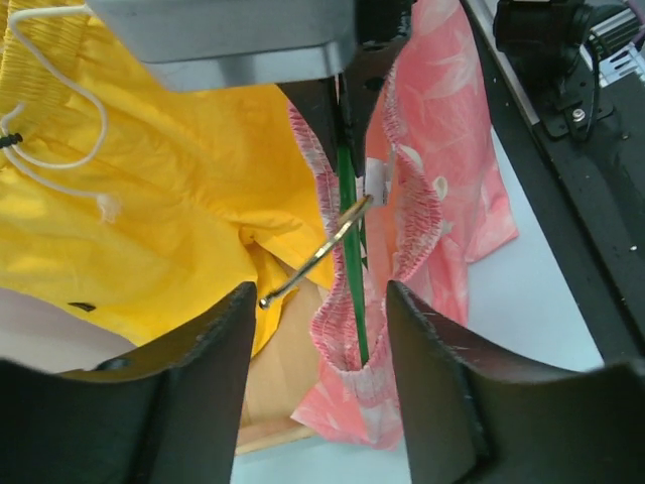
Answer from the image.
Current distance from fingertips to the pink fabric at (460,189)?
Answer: 0.310 meters
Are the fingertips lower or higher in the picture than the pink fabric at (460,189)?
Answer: lower
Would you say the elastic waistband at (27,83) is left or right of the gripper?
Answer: left
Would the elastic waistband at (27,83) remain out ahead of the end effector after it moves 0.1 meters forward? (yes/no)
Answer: yes
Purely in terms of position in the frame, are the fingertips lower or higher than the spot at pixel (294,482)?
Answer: higher
